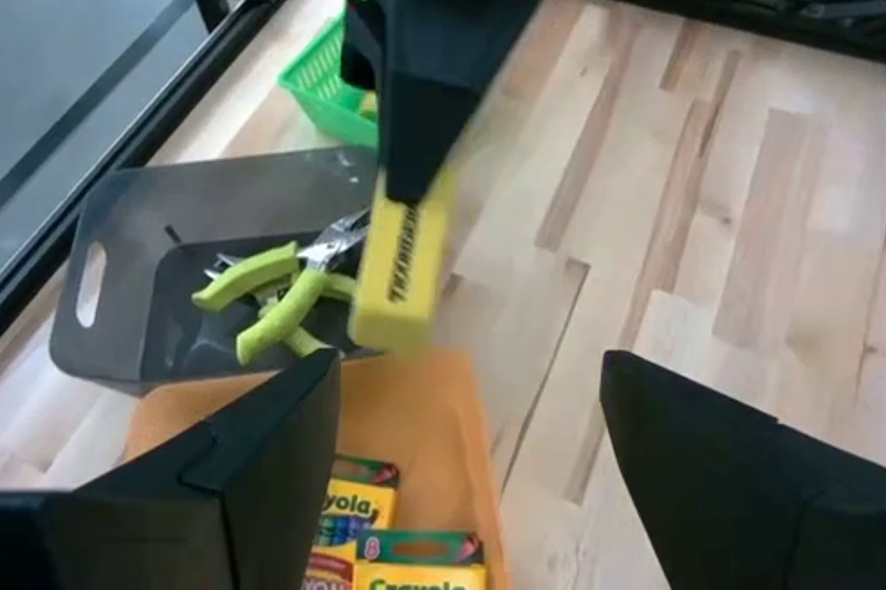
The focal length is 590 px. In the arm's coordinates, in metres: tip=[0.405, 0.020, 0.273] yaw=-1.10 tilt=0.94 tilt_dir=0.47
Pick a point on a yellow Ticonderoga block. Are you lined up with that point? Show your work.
Yellow Ticonderoga block: at (390, 322)
Where the gripper would land if it went straight down: (442, 559)
Gap right in the image ~ -0.019 m
Gap up in the image ~ 0.034 m
Image right, in the arm's axes = (cos(yaw), sin(yaw)) = (cos(-1.10), sin(-1.10)) = (0.454, -0.891)
Image up, in the arm's axes = (-sin(yaw), cos(yaw)) = (0.891, 0.454)
Move = gap right * image right + gap up * image up = -0.019 * (0.454, -0.891) + 0.034 * (0.891, 0.454) = (0.022, 0.032) m
Target = tip + move = (0.405, 0.020) + (0.022, 0.032) = (0.427, 0.052) m
Distance to move = sqrt(0.022**2 + 0.032**2) = 0.039 m
Lined up (within 0.02 m)? 0.039 >= 0.02, so no
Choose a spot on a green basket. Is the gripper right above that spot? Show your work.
Green basket: at (314, 92)
Where the gripper would land if it went straight down: (442, 559)
Gap right in the image ~ -0.095 m
Gap up in the image ~ 0.331 m
Image right, in the arm's axes = (cos(yaw), sin(yaw)) = (cos(-1.10), sin(-1.10)) = (0.454, -0.891)
Image up, in the arm's axes = (-sin(yaw), cos(yaw)) = (0.891, 0.454)
Move = gap right * image right + gap up * image up = -0.095 * (0.454, -0.891) + 0.331 * (0.891, 0.454) = (0.252, 0.235) m
Target = tip + move = (0.405, 0.020) + (0.252, 0.235) = (0.657, 0.255) m
Distance to move = sqrt(0.252**2 + 0.235**2) = 0.345 m
Lined up (within 0.02 m)? 0.345 >= 0.02, so no
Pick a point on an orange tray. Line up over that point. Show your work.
Orange tray: at (410, 426)
Where the gripper would land if it went straight down: (442, 559)
Gap right in the image ~ -0.018 m
Gap up in the image ~ 0.073 m
Image right, in the arm's axes = (cos(yaw), sin(yaw)) = (cos(-1.10), sin(-1.10)) = (0.454, -0.891)
Image up, in the arm's axes = (-sin(yaw), cos(yaw)) = (0.891, 0.454)
Move = gap right * image right + gap up * image up = -0.018 * (0.454, -0.891) + 0.073 * (0.891, 0.454) = (0.057, 0.049) m
Target = tip + move = (0.405, 0.020) + (0.057, 0.049) = (0.462, 0.069) m
Distance to move = sqrt(0.057**2 + 0.049**2) = 0.075 m
Lined up already (within 0.02 m)? 0.075 >= 0.02, so no
